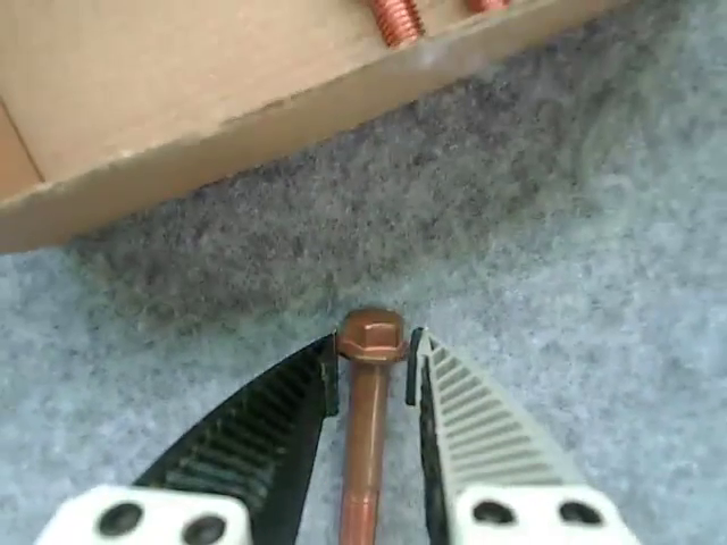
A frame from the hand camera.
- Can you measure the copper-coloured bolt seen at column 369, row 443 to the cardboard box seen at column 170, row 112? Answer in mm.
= 89
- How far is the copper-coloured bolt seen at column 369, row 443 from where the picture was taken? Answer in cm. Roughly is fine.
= 12
